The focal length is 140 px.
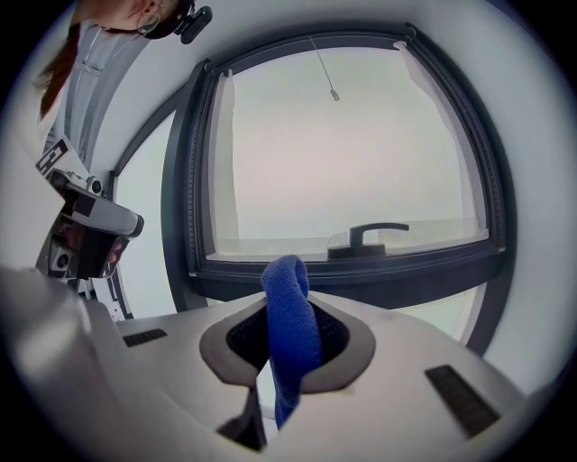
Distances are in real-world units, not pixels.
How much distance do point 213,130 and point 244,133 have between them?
128 millimetres

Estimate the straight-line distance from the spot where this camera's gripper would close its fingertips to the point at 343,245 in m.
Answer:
0.204

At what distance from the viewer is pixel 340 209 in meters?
0.293

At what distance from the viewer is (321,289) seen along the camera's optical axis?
23.0 cm

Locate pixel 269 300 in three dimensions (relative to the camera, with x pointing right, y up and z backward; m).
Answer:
(-0.014, -0.047, -0.079)

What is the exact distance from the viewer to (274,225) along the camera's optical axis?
1.101 feet

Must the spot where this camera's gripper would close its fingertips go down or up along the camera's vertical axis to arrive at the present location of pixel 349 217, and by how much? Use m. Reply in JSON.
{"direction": "up", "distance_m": 0.074}

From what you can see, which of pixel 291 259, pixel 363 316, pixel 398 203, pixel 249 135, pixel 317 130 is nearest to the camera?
pixel 363 316

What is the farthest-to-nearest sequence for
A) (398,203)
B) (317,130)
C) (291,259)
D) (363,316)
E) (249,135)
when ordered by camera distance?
(249,135), (317,130), (398,203), (291,259), (363,316)

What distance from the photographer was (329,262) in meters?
0.251

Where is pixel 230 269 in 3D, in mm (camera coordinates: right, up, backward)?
(-146, -103, -301)

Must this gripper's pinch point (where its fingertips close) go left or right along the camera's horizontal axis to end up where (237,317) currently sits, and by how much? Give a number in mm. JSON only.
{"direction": "left", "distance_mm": 23}

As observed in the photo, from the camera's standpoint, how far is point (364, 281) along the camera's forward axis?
0.210m

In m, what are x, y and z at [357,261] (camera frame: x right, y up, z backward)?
(0.124, -0.065, -0.236)

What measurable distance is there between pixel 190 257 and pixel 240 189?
0.231 meters

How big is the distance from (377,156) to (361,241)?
0.657ft

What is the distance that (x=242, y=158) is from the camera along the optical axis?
356 mm

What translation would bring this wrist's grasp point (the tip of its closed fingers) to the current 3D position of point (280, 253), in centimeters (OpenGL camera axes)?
(-1.9, -1.4, -22.7)

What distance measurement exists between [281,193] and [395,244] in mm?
294

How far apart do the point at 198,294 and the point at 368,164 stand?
566mm

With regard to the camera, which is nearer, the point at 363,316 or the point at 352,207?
the point at 363,316

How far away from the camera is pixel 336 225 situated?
0.972 feet

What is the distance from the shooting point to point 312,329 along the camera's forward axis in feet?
0.212

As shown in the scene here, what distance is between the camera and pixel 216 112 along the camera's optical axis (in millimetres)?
361

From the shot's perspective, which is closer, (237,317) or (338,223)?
(237,317)

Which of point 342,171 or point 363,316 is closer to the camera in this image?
point 363,316

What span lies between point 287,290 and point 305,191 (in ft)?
0.880
